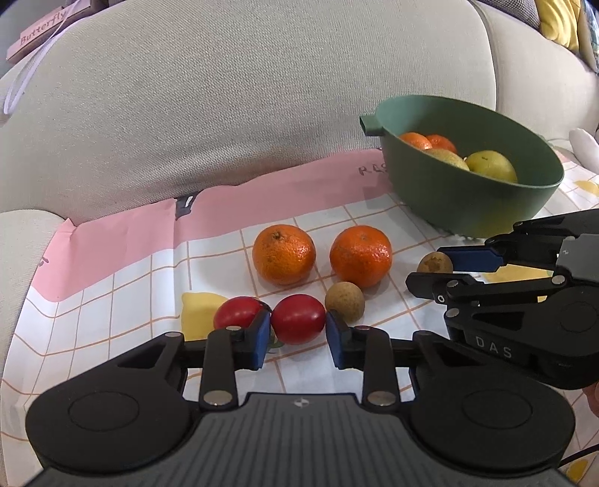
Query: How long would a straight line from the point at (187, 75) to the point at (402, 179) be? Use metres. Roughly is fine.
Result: 0.26
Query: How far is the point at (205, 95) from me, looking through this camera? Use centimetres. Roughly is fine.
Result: 28
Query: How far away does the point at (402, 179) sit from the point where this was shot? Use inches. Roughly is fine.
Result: 9
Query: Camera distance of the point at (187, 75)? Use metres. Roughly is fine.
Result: 0.26
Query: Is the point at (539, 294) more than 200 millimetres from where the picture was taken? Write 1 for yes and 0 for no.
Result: 0
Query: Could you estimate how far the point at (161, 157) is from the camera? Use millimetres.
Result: 298
